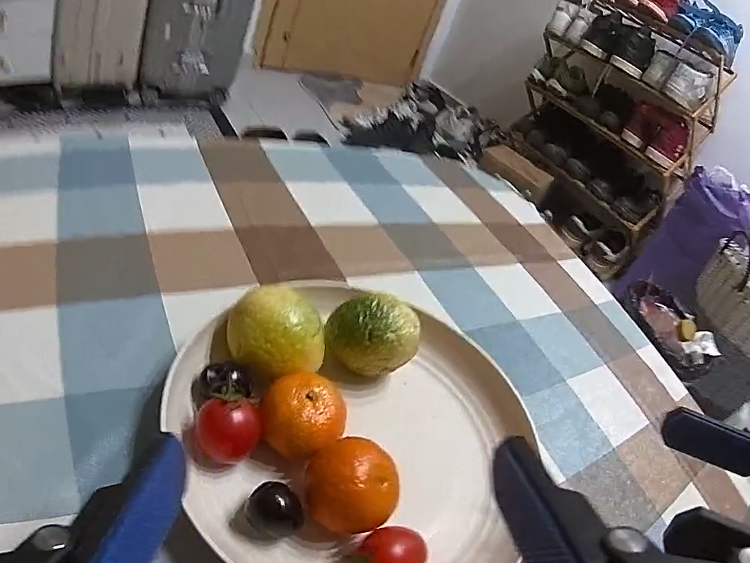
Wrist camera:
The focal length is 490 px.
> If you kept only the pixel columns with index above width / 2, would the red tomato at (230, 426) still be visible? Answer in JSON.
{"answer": "no"}
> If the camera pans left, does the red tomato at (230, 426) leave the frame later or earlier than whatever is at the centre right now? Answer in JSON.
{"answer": "later"}
